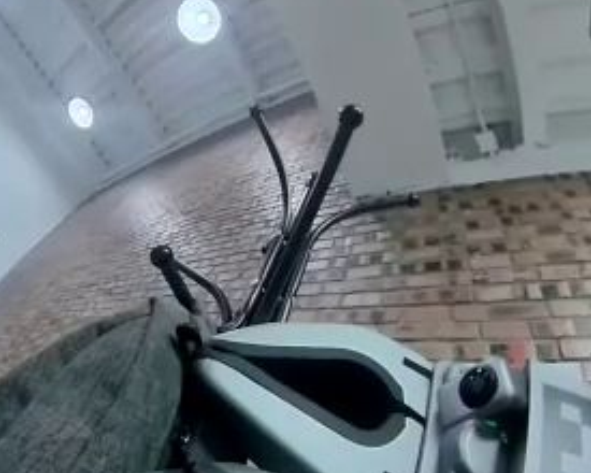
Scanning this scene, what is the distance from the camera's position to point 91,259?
7.212ft

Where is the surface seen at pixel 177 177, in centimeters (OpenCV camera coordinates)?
(-110.8, -61.0, 305.4)

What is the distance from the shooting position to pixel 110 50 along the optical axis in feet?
13.084

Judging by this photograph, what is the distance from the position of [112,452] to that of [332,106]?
4.498 ft

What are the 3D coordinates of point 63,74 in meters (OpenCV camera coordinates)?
(-3.287, -2.736, 4.068)

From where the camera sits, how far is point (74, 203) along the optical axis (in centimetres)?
443.6

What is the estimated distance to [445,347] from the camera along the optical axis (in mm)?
761

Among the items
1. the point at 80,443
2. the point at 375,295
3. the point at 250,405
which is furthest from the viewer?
the point at 375,295

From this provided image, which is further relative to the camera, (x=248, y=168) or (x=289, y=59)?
(x=289, y=59)

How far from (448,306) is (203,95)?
4388 mm

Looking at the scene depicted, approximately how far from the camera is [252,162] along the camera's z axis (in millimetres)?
2484

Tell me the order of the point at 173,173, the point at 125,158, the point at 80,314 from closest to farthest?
the point at 80,314 < the point at 173,173 < the point at 125,158

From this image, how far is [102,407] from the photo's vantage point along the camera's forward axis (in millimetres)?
83

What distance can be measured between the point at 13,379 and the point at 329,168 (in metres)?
0.287

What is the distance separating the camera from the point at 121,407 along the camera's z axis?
84 millimetres

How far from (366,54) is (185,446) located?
1342mm

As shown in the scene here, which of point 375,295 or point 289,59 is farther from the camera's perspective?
point 289,59

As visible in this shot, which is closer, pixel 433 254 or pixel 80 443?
pixel 80 443

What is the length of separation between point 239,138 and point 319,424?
3414 mm

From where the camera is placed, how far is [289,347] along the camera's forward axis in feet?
0.457

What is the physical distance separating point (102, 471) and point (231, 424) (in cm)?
5.1

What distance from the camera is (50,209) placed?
404.5 cm

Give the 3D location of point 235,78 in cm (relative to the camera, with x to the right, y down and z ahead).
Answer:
(-68.2, -209.4, 420.5)
